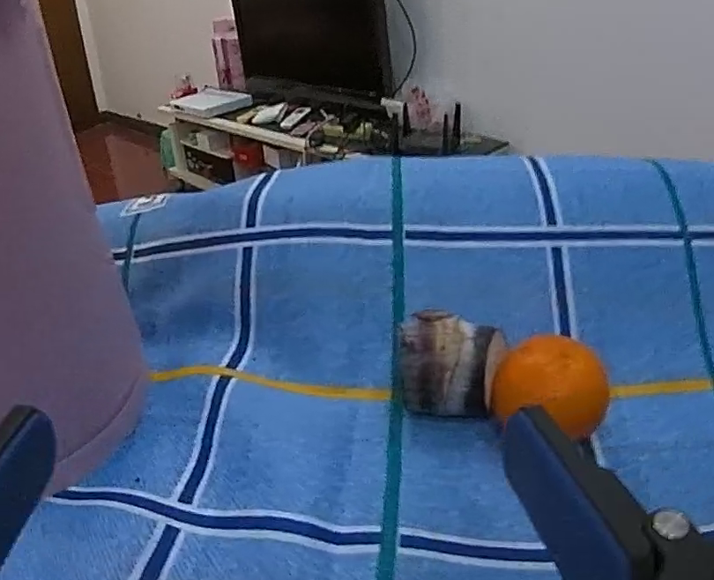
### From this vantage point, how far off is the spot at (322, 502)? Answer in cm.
18.2 cm.

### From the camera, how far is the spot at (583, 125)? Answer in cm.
132.3 cm.

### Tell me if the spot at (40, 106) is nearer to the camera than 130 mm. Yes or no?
No.

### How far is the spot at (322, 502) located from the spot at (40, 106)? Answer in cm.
17.4 cm.

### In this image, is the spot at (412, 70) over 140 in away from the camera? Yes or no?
No.

